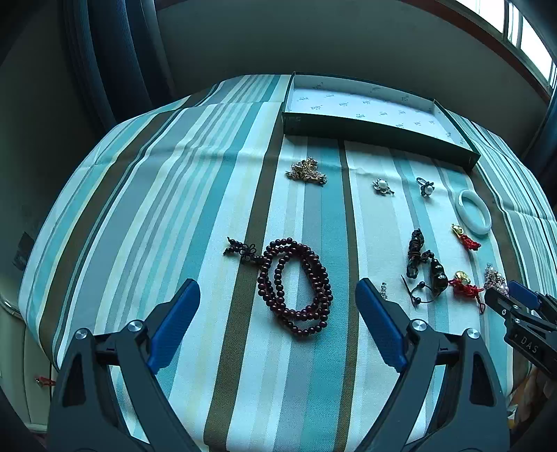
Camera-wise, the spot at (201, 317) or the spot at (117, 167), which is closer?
The spot at (201, 317) is closer.

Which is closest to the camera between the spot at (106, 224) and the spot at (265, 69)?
The spot at (106, 224) is closest.

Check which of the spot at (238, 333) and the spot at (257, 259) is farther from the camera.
That would be the spot at (257, 259).

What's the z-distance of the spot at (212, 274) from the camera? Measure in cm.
Its depth is about 17.2 centimeters.

